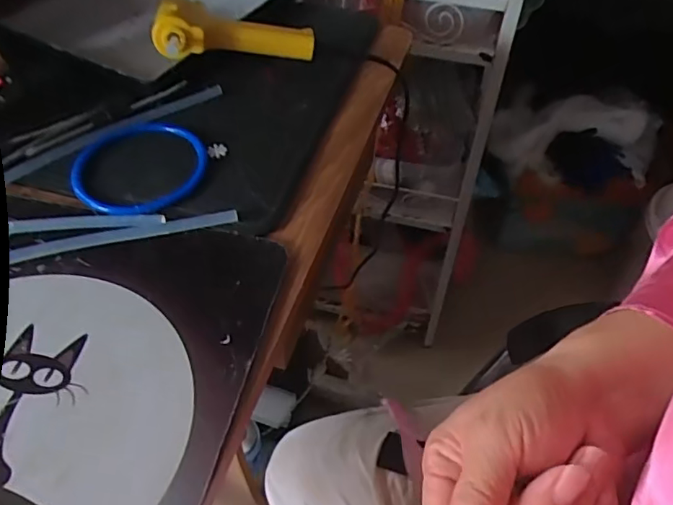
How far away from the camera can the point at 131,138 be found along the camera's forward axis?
398 mm

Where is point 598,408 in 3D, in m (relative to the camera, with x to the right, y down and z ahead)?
(0.120, 0.072, 0.256)

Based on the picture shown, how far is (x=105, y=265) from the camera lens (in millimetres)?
324

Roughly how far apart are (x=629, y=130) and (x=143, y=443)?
1040mm

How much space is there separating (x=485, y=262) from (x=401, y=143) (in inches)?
20.11

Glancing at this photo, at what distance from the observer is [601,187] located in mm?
1077

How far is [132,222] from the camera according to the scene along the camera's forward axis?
34.7cm

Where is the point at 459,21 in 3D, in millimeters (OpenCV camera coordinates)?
(138, -259, 625)

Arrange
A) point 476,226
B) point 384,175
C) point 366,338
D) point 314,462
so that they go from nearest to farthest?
point 314,462 < point 384,175 < point 366,338 < point 476,226

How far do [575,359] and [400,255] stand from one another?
27.33 inches

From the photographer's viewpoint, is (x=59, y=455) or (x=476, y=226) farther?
(x=476, y=226)

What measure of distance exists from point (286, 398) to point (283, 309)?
1.442 feet

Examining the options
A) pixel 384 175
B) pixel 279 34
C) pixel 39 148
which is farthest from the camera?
pixel 384 175

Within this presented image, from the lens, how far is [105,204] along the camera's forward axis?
1.159 feet

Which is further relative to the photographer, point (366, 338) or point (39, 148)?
point (366, 338)

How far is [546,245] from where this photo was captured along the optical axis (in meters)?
1.241

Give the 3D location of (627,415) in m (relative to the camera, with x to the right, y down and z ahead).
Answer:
(0.136, 0.076, 0.260)

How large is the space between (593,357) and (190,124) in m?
0.307

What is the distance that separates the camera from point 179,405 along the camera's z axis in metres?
0.271

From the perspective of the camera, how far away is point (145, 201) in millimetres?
363

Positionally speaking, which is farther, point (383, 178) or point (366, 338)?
point (366, 338)

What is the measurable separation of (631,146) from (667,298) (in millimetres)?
906

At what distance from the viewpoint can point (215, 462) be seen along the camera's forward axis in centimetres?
25.6
